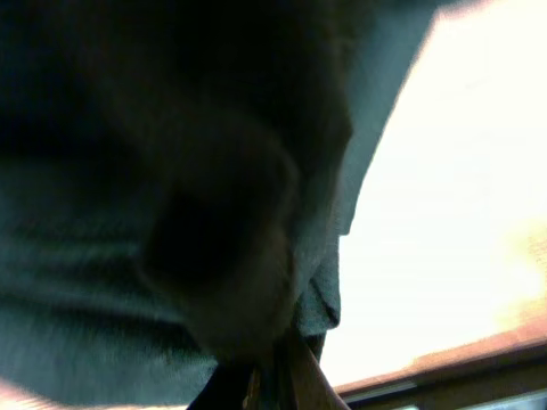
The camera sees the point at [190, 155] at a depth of 13cm.
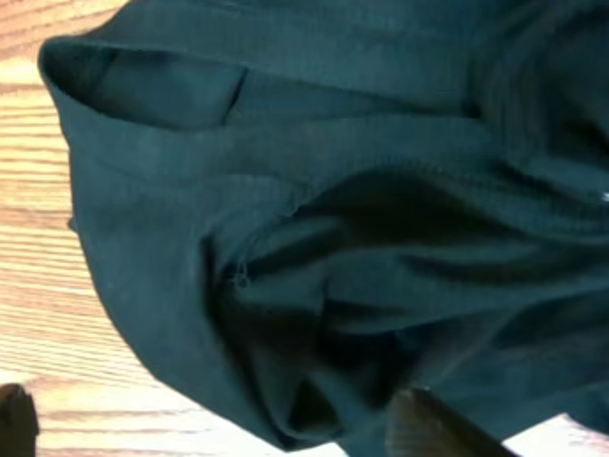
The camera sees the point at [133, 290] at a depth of 18cm.
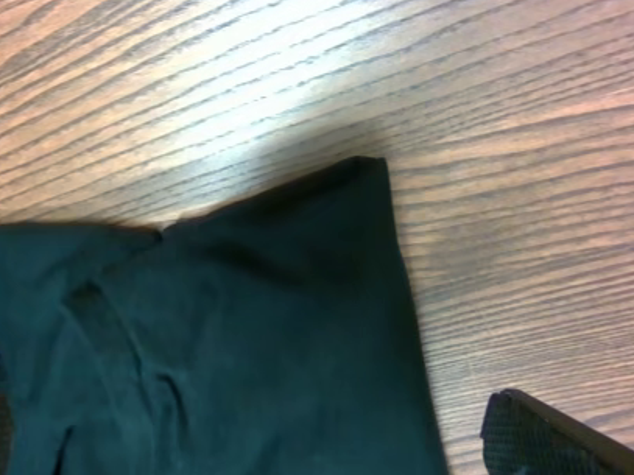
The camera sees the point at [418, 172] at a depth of 26cm.
